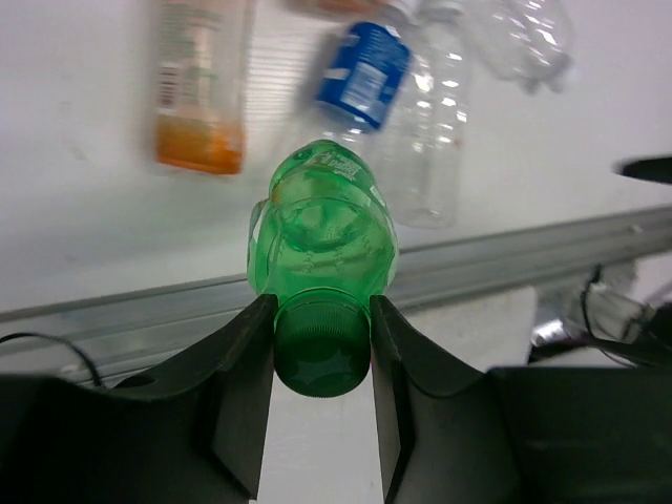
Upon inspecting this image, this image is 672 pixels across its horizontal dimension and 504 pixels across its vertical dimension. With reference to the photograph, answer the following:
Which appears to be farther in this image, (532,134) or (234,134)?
(532,134)

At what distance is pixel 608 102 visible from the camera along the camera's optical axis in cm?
50.4

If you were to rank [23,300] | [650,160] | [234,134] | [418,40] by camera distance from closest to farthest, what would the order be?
[650,160]
[234,134]
[23,300]
[418,40]

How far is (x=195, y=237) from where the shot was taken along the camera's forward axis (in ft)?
1.169

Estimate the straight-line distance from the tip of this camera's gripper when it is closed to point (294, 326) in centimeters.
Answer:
3.0

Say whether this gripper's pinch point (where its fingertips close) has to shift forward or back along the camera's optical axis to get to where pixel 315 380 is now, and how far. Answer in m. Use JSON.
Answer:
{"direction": "back", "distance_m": 0.027}

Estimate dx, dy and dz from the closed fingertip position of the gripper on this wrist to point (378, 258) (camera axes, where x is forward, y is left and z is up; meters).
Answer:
(0.013, -0.021, 0.016)

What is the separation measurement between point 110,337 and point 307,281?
11.19 inches

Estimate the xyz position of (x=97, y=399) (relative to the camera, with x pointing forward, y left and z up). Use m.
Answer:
(0.043, 0.026, -0.015)

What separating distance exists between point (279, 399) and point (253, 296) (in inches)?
4.83

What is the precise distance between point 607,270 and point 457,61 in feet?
1.312

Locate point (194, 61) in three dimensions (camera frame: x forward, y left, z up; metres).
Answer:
(0.267, 0.094, 0.129)

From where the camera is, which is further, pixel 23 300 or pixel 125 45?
pixel 23 300

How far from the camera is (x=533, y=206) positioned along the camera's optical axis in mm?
504

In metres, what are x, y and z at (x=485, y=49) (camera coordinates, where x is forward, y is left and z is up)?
(0.411, -0.148, 0.210)

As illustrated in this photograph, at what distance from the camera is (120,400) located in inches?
1.71

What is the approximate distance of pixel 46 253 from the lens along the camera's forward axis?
31.6 cm

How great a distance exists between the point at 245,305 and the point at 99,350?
130 mm

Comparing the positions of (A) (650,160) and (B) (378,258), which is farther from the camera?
(A) (650,160)

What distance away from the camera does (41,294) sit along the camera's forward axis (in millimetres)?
323

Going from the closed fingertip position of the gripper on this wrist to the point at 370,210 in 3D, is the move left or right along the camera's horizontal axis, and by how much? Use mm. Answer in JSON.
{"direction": "right", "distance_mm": 19}

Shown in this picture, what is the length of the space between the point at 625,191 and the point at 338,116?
1.514ft

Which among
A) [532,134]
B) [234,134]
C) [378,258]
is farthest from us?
[532,134]

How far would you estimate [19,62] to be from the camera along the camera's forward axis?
277 mm

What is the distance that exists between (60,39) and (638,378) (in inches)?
14.50

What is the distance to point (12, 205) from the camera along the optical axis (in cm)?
29.8

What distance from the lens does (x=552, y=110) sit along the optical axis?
47.2 cm
